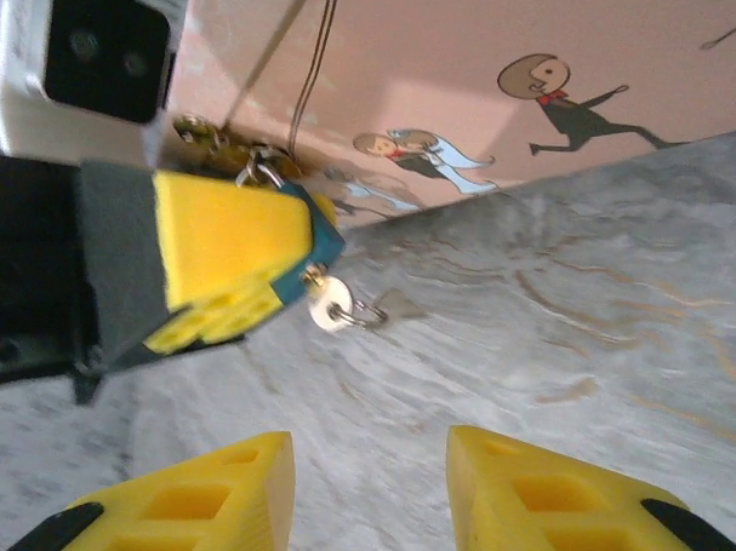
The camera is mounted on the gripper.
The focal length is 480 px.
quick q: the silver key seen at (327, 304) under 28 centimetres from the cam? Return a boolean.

true

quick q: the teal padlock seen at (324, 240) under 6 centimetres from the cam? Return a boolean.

false

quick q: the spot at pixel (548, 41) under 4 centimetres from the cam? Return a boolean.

false

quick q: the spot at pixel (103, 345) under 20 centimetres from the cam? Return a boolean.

true

